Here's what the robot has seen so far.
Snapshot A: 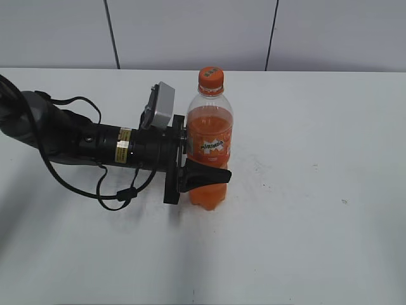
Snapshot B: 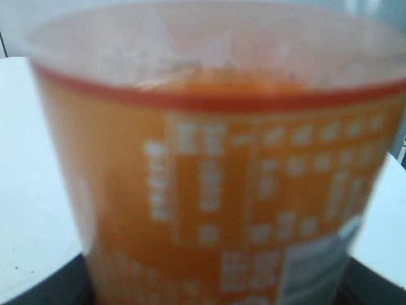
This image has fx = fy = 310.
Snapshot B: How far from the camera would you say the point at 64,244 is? approx. 18.0 cm
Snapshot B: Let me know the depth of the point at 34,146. approx. 24.6 cm
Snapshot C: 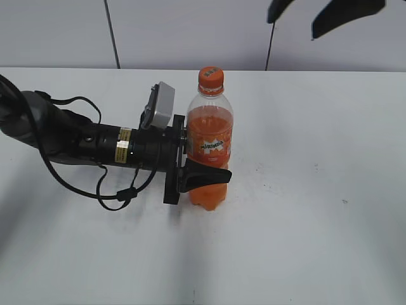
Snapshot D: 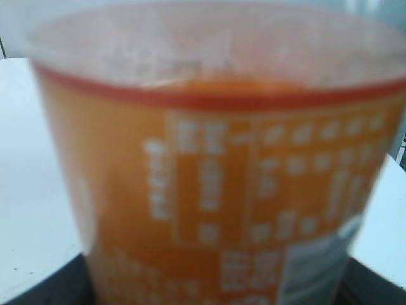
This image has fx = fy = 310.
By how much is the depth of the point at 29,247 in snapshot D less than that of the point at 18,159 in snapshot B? 5.6 cm
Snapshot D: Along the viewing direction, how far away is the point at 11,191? approx. 20.6 cm
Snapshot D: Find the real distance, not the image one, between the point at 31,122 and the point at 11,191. approx. 8.5 cm
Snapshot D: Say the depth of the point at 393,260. approx. 18.7 cm
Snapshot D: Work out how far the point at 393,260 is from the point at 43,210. approx. 21.7 cm
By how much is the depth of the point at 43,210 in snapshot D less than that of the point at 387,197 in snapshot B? 3.9 cm
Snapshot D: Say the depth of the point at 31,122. approx. 27.2 cm
